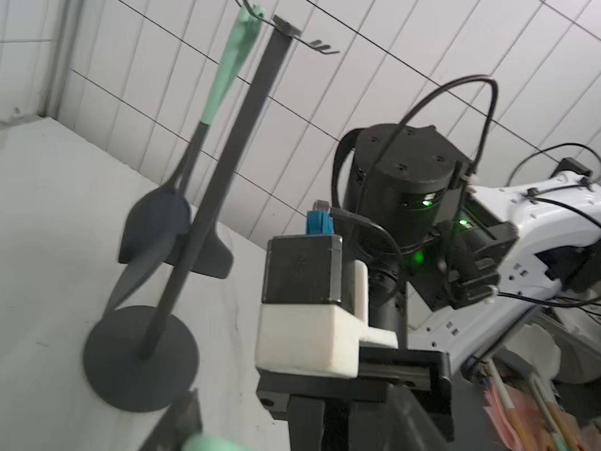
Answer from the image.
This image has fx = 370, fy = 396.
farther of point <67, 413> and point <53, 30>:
Point <53, 30>
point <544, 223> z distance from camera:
36.1 cm
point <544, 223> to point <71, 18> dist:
81.4 cm
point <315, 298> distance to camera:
13.5 cm
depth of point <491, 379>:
77.8 cm
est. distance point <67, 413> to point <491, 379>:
73.7 cm
